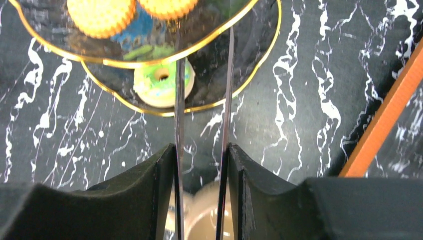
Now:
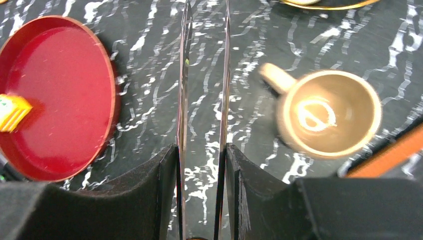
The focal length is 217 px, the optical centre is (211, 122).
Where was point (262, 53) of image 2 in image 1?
hidden
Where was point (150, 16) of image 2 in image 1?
[6, 153]
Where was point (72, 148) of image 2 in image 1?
out of view
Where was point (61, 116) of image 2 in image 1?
out of view
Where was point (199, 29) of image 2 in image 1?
[73, 153]
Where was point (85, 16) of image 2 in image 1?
out of view
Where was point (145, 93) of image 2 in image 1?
out of view
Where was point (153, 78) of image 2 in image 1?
hidden
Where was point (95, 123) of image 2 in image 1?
out of view
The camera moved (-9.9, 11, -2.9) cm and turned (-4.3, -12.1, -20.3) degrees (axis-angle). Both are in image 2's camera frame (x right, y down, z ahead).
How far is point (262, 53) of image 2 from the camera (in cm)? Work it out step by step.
In image 1: hidden, so can't triangulate
Estimated depth ≈ 31.5 cm
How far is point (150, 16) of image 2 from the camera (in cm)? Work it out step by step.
In image 1: (6, 153)
Lens distortion: small
With the camera's turn undone = (6, 153) rotated by (4.3, 12.1, 20.3) degrees = (82, 79)
Shift in x = 82 - 150 = -68 px
Pixels from centre = 82 - 211 = -129 px
Depth = (focal length * move right - pixels from centre * move ahead) / shift = (217 * (-9.9) - (-129) * (-2.9)) / (-68) = (-2148.3 - 374.1) / (-68) = -2522.4 / (-68) = 37.1 cm
